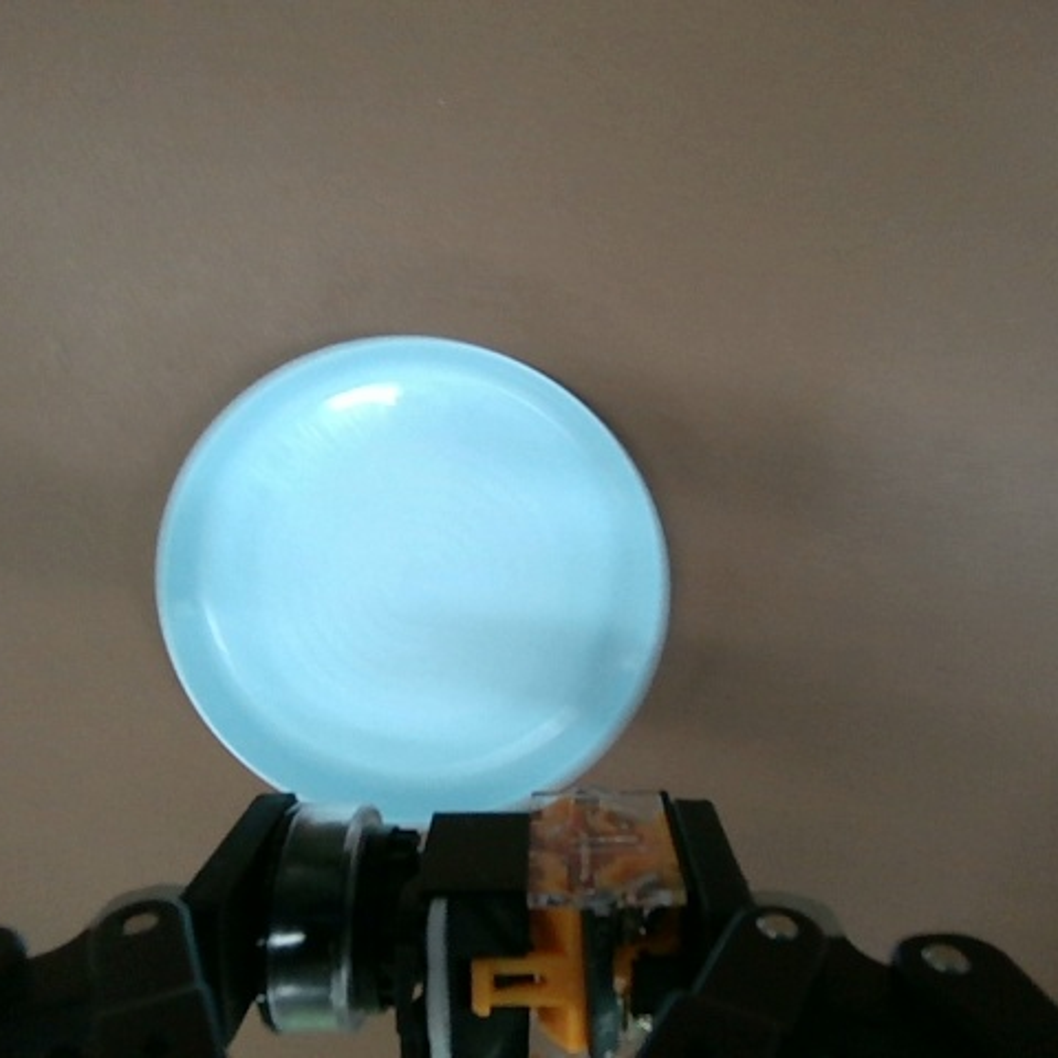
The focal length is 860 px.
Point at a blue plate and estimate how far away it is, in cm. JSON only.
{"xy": [413, 578], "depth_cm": 32.6}
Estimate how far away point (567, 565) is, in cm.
32.7
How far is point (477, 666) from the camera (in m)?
0.334
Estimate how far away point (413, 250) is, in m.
0.309
